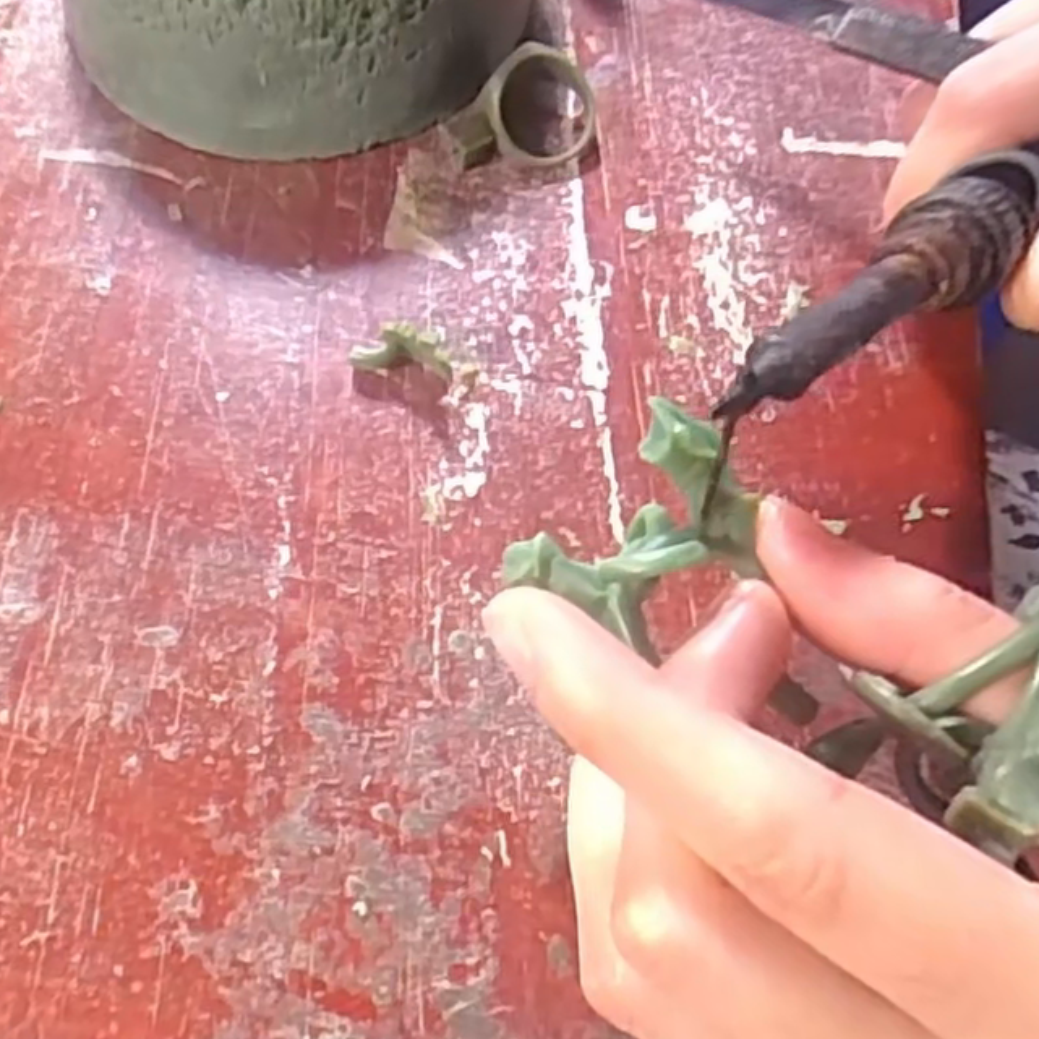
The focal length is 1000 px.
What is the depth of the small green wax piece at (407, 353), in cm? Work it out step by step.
Endpoints: (350, 353), (453, 363)
Real size ~ 2.1 cm
Size in pixels = sqrt((453 - 350)**2 + (363 - 353)**2) = 103 px
Depth = focal length * real size / size in pixels = 1000 * 2.1 / 103 = 20.4 cm
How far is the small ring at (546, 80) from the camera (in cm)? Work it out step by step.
Endpoints: (444, 129), (599, 129)
Real size ~ 3.4 cm
Size in pixels = 599 - 444 = 155 px
Depth = focal length * real size / size in pixels = 1000 * 3.4 / 155 = 21.9 cm
